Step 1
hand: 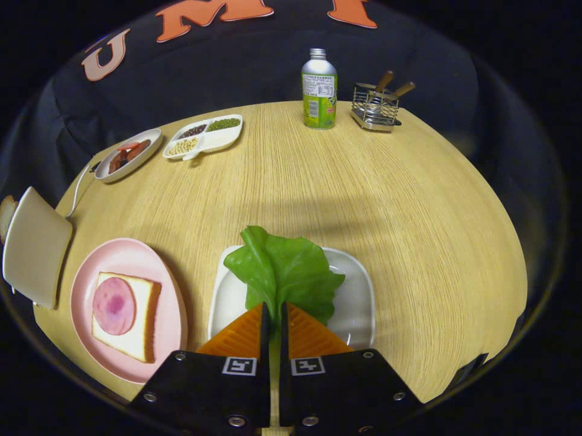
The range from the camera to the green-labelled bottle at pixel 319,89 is 25.7 centimetres.
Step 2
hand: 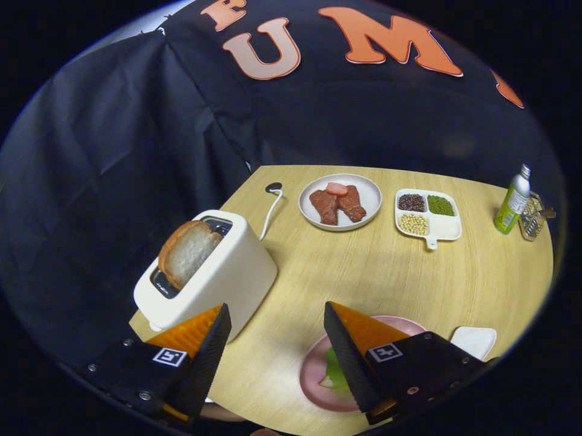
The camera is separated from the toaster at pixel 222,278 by 22.1 centimetres.
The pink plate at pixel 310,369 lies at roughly 19.9 centimetres from the camera.
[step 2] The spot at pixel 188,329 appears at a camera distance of 8.7 centimetres.
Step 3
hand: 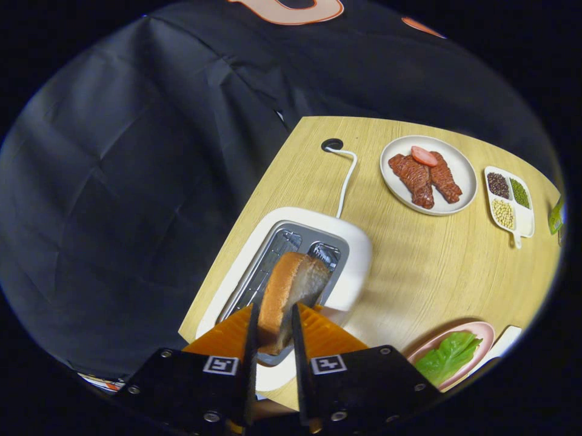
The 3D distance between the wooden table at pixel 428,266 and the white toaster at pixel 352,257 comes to 20.2 centimetres.
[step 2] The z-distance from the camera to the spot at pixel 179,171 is 77.3 centimetres.
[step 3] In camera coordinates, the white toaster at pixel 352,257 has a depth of 14.9 centimetres.
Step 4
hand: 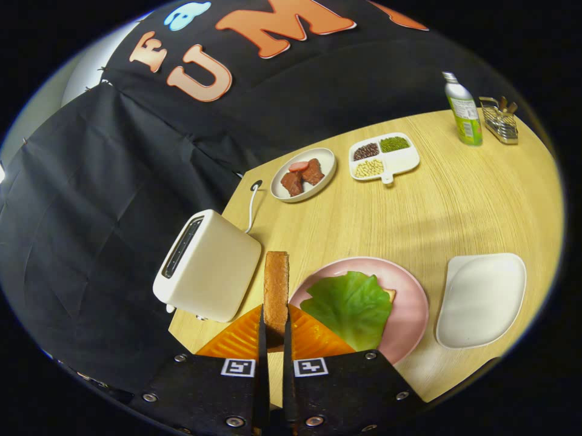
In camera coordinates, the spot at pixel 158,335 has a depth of 65.5 centimetres.
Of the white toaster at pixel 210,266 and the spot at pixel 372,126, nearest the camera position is the white toaster at pixel 210,266.
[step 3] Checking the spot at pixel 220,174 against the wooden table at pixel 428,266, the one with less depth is the wooden table at pixel 428,266.
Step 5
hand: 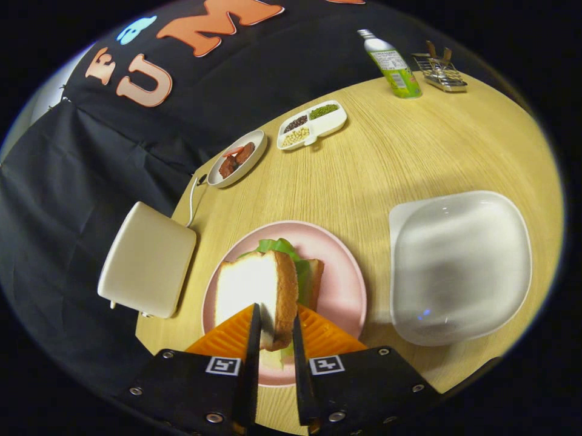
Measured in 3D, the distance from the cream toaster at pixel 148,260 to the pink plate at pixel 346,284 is 31.4 centimetres.
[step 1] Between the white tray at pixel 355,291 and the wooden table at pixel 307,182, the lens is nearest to the white tray.
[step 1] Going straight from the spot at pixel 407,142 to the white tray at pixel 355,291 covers 33.6 centimetres.
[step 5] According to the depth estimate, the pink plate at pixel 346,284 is 15.9 centimetres from the camera.
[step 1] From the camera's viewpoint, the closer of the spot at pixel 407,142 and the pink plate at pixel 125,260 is the pink plate at pixel 125,260.
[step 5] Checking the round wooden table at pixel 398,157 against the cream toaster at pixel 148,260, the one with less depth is the round wooden table.
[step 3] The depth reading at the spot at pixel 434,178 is 28.9 centimetres.
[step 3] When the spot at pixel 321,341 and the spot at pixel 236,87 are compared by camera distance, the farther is the spot at pixel 236,87.
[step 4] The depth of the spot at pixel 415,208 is 28.3 centimetres.
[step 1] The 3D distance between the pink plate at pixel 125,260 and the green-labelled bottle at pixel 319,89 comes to 40.1 centimetres.
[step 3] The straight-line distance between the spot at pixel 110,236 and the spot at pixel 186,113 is 55.7 centimetres.
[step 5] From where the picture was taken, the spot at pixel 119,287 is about 21.2 centimetres away.
